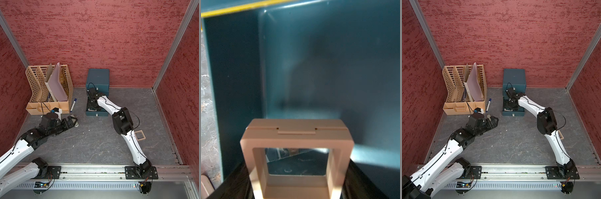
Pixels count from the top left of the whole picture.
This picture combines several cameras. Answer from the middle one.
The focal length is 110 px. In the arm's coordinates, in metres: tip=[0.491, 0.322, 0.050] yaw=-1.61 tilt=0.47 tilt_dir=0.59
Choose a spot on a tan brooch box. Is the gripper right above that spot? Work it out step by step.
Tan brooch box: at (297, 136)
Spot straight below the gripper: (303, 144)
Error right in the picture ≈ 0.009 m, ignoring height (the point only appears left of the landing spot because of the viewpoint)
Error up in the picture ≈ 0.032 m
Picture right, in the arm's axes = (cos(yaw), sin(yaw)) = (cos(-1.61), sin(-1.61)) = (-0.039, -0.999)
Picture up, in the arm's axes = (-sin(yaw), cos(yaw)) = (0.999, -0.039)
Move = error right × picture right + error up × picture up = 0.009 × (-0.039, -0.999) + 0.032 × (0.999, -0.039) = (0.032, -0.010) m
Target = tip + move = (0.491, 0.322) + (0.032, -0.010) = (0.523, 0.312) m
Distance to move = √(0.032² + (-0.010)²) = 0.034 m
Lined up (within 0.02 m)? 0.034 ≥ 0.02, so no
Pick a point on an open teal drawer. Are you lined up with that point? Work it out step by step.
Open teal drawer: at (362, 69)
Spot straight below the gripper: (303, 144)
Error right in the picture ≈ 0.053 m
Error up in the picture ≈ 0.074 m
Picture right, in the arm's axes = (cos(yaw), sin(yaw)) = (cos(-1.61), sin(-1.61)) = (-0.039, -0.999)
Picture up, in the arm's axes = (-sin(yaw), cos(yaw)) = (0.999, -0.039)
Move = error right × picture right + error up × picture up = 0.053 × (-0.039, -0.999) + 0.074 × (0.999, -0.039) = (0.072, -0.056) m
Target = tip + move = (0.491, 0.322) + (0.072, -0.056) = (0.563, 0.266) m
Distance to move = √(0.072² + (-0.056)²) = 0.091 m
Lined up (within 0.02 m)? 0.091 ≥ 0.02, so no
